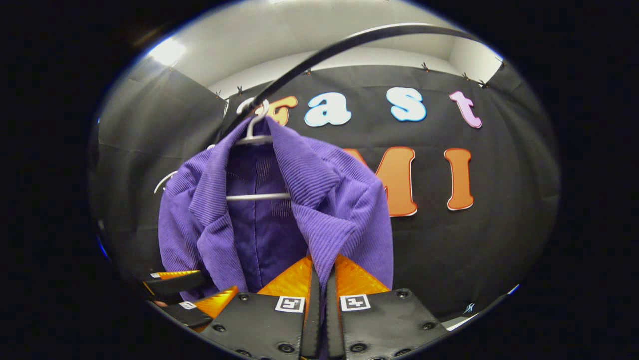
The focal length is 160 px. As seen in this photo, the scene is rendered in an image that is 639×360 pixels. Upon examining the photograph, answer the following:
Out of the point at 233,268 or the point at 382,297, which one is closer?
the point at 382,297

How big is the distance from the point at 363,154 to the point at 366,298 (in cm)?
66.5

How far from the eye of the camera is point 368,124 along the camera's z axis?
691 mm

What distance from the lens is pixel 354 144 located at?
692 millimetres

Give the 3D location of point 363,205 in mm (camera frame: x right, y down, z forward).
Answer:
(51, 29, 187)

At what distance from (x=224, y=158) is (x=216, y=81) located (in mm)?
2901

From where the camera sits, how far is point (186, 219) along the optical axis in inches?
7.54

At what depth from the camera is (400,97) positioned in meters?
0.668

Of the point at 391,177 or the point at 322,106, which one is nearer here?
the point at 391,177

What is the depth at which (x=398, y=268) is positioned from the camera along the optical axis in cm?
58.2

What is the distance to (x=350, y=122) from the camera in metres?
0.717

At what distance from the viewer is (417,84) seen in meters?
0.650

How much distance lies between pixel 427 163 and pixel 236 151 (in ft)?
2.329

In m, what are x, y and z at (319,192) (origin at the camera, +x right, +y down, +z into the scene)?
(-0.002, 0.010, 0.169)

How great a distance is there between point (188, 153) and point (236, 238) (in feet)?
3.418

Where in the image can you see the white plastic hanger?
[255, 135]

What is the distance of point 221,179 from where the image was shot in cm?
21.1

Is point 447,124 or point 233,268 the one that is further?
point 447,124
